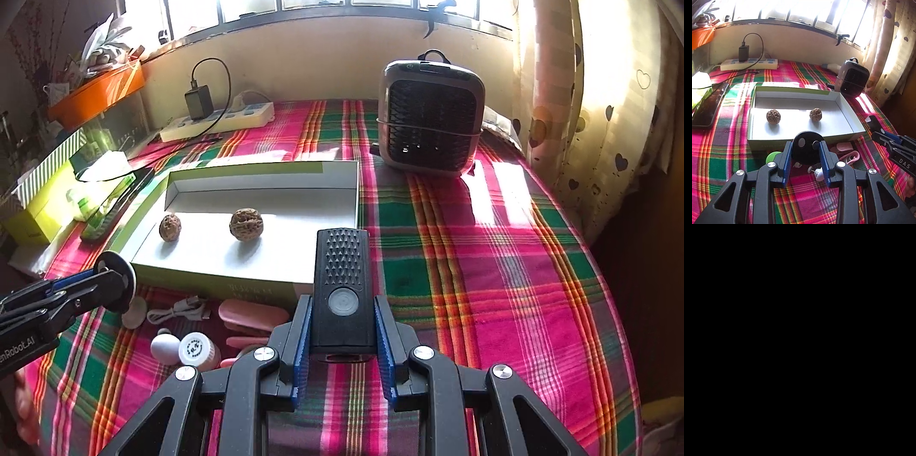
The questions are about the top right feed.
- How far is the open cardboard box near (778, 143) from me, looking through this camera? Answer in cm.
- 15.3 cm.
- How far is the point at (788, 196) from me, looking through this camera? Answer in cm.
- 12.0 cm.
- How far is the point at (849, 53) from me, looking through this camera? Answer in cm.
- 56.2 cm.
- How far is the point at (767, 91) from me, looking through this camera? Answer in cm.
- 24.6 cm.
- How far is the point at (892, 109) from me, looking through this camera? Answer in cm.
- 77.1 cm.
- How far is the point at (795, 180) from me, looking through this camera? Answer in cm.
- 14.0 cm.
